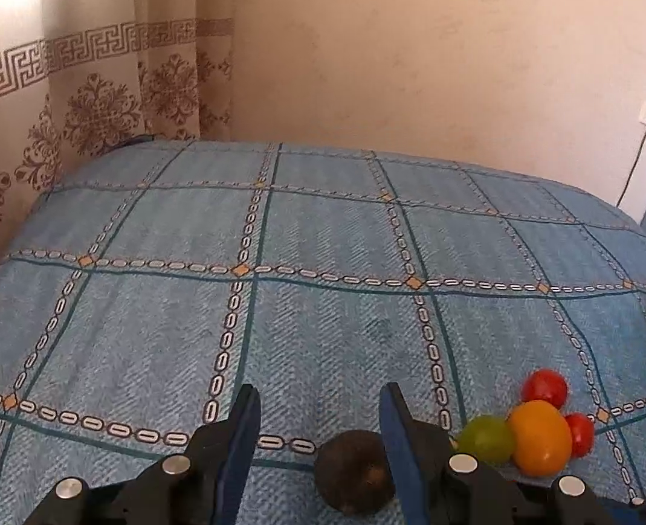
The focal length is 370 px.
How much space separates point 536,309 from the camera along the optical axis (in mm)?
263

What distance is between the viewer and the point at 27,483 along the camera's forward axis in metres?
0.114

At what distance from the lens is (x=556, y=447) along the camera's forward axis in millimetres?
144

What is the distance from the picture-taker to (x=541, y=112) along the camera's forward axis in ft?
3.306

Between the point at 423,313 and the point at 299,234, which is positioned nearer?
the point at 423,313

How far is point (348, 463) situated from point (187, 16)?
746 mm

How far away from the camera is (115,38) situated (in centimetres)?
39.3

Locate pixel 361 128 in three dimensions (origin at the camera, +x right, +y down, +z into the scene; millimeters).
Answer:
(118, -412, 1088)

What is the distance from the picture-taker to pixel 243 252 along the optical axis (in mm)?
276

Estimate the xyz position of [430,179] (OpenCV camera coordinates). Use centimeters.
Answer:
(13.2, -10.4, 43.8)

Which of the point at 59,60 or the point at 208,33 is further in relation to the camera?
the point at 208,33

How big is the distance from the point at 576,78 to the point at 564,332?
3.821 feet

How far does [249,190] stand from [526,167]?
112.7 cm

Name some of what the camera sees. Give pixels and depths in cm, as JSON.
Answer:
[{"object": "dark brown fruit", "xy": [353, 481], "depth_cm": 13.0}]

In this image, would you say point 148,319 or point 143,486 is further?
point 148,319

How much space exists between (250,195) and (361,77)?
0.829 meters

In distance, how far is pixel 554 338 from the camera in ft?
0.783

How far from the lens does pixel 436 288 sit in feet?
0.882
